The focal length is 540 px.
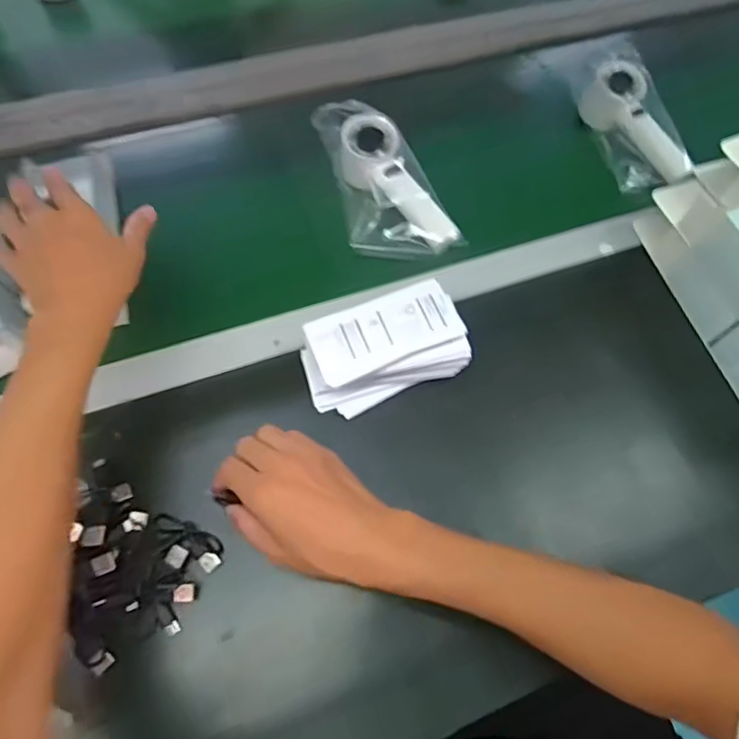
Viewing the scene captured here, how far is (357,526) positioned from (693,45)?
95.6 centimetres

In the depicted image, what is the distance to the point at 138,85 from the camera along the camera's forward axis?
0.70 m

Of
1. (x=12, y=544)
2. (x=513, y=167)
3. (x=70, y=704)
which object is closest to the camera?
(x=12, y=544)

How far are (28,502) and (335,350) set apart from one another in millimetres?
216

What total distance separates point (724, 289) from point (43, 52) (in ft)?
3.21

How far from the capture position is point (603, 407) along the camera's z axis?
57.9 cm

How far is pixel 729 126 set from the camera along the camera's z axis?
2.708 ft

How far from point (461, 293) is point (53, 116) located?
53.1cm

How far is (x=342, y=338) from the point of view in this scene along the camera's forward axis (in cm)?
43.3

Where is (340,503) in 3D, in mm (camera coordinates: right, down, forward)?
(-18, 87, 371)

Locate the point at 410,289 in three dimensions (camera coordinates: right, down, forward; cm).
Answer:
(3.7, -7.0, 45.7)

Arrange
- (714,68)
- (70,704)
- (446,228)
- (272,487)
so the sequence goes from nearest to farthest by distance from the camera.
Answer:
(272,487)
(70,704)
(446,228)
(714,68)

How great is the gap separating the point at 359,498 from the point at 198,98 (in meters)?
0.61

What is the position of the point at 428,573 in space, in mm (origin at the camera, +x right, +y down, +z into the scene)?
(40, 131, 364)

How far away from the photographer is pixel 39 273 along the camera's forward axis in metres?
0.38

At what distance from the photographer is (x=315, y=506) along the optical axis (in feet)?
1.21

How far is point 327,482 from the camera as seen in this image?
37.5 centimetres

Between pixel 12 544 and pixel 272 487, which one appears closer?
pixel 12 544

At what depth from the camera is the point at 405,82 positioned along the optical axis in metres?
0.69

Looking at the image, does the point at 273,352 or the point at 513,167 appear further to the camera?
the point at 513,167

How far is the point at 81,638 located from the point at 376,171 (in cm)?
45.6

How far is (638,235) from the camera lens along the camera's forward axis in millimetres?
543
